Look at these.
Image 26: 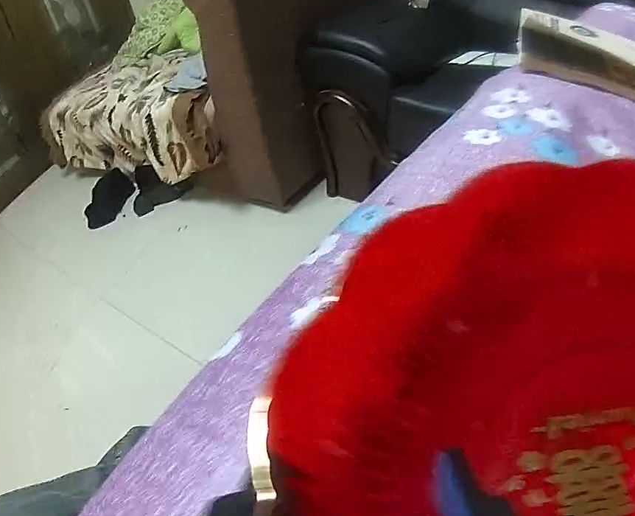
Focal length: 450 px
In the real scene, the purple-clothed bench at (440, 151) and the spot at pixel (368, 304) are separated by 129 millimeters, point to point.
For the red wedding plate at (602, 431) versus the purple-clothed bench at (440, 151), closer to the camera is the red wedding plate.
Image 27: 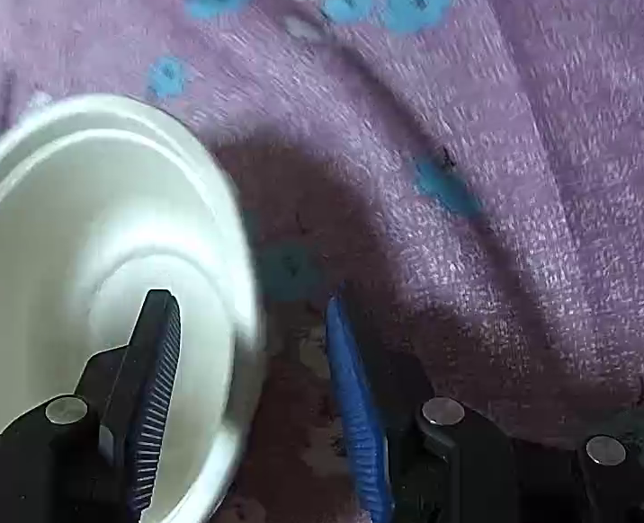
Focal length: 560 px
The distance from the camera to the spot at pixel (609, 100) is 145 millimeters.
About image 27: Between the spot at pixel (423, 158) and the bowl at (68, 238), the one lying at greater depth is the bowl at (68, 238).
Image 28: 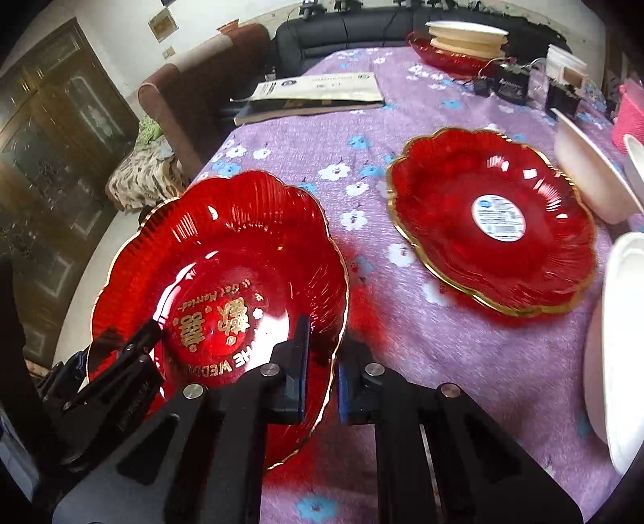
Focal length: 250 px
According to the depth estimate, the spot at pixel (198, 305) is 167 millimeters from the camera.
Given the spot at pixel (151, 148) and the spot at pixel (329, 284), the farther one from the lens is the spot at pixel (151, 148).
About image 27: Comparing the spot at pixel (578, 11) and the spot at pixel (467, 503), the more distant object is the spot at pixel (578, 11).
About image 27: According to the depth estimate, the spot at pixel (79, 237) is 192 millimeters from the camera.
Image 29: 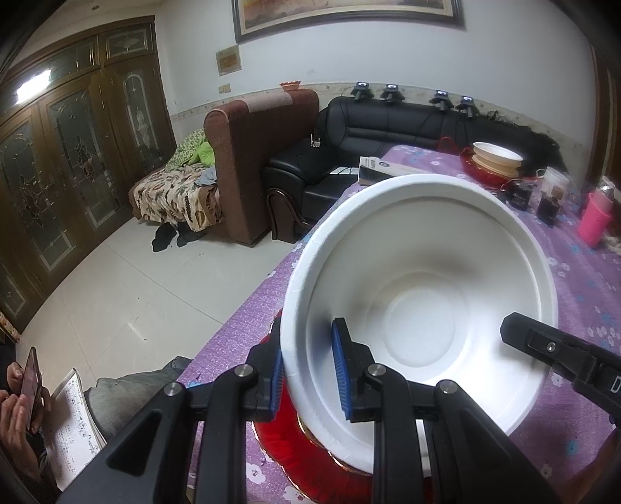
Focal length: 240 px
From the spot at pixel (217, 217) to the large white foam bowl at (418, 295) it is 1515 millimeters.
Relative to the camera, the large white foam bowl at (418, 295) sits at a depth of 140 millimeters.
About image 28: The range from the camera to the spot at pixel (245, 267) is 171 millimeters.
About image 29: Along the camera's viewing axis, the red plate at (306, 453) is 112 millimeters out.
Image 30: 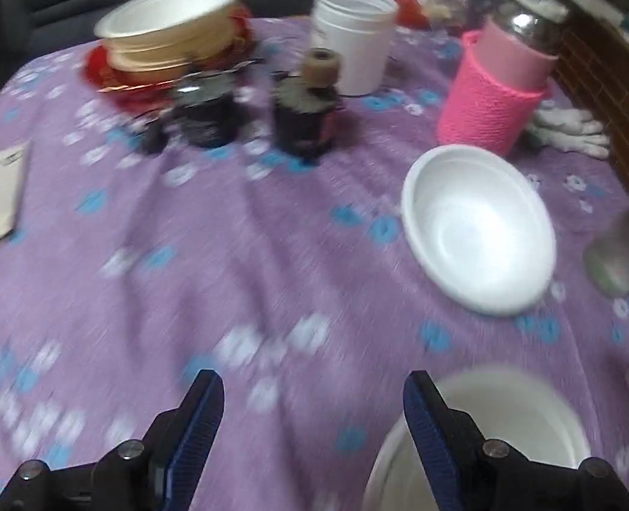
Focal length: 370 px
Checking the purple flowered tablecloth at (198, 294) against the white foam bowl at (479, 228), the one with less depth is the purple flowered tablecloth.
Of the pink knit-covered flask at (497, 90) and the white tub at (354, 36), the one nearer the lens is the pink knit-covered flask.
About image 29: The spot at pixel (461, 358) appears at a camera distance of 124 millimeters.
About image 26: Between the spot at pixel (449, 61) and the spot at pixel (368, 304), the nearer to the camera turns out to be the spot at pixel (368, 304).
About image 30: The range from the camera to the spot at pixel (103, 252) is 255 millimeters.
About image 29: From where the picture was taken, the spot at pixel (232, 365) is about 194 millimeters away.
